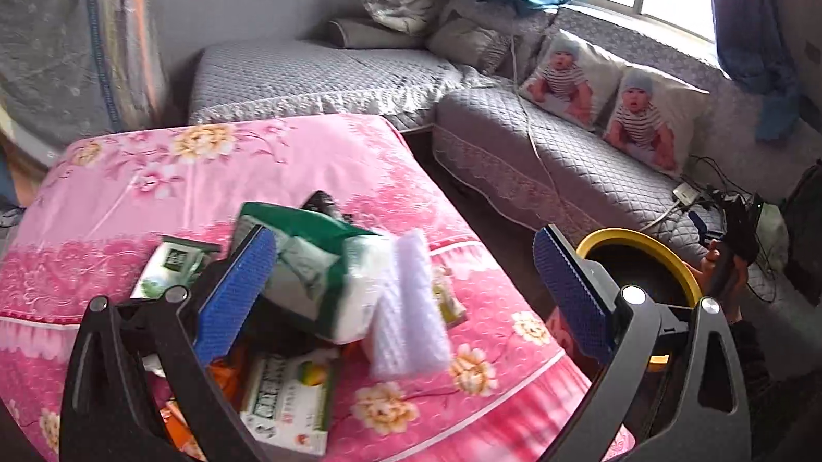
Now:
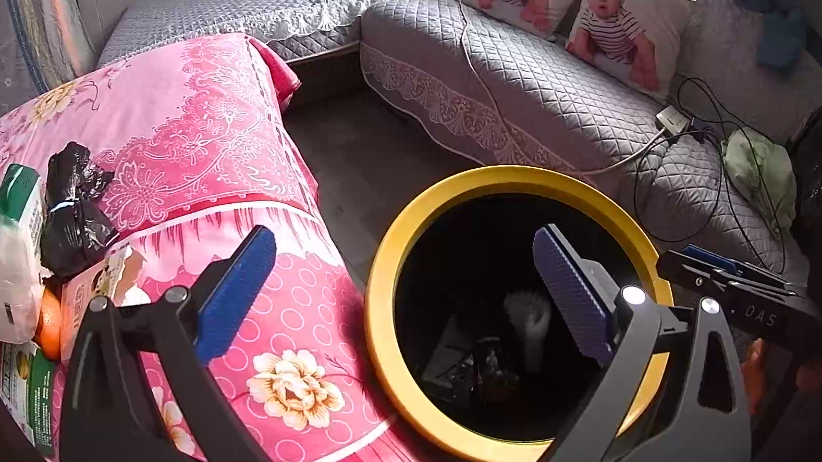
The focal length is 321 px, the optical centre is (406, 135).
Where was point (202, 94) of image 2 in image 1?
[398, 168]
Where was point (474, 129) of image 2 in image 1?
[535, 205]
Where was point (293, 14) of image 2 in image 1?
[383, 94]
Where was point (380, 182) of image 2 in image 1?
hidden
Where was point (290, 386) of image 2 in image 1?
[530, 327]
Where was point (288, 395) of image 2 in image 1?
[531, 330]
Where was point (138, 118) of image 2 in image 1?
[347, 179]
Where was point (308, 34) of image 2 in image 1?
[395, 113]
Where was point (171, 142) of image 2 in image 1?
[399, 202]
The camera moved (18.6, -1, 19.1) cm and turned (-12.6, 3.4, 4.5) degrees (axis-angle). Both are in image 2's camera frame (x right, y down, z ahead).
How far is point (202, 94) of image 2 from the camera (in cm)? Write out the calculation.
Same point in image 1: (398, 168)
Lens distortion: too large to triangulate
Depth ≈ 30.4 cm
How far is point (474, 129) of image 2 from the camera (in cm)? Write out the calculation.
Same point in image 1: (535, 205)
Lens distortion: too large to triangulate
Depth ≈ 79.4 cm
